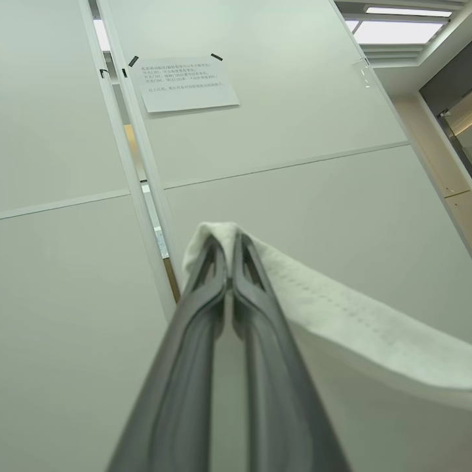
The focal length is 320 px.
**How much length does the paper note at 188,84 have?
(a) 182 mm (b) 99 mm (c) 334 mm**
c

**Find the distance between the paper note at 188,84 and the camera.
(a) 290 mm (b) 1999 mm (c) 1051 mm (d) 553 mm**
c

